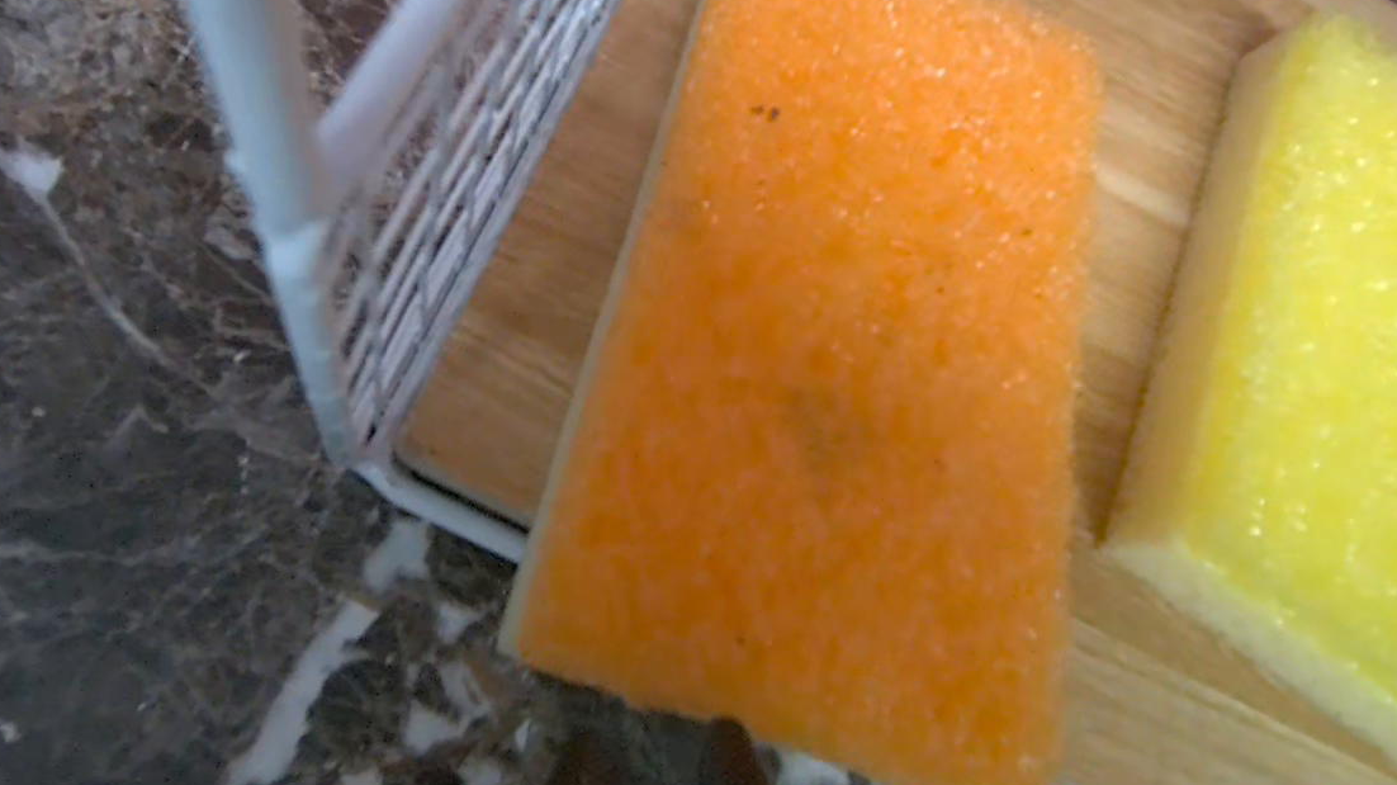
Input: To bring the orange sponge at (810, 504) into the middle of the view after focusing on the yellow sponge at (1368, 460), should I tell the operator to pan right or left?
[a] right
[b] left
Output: b
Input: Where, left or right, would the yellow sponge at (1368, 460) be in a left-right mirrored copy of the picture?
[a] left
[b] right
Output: a
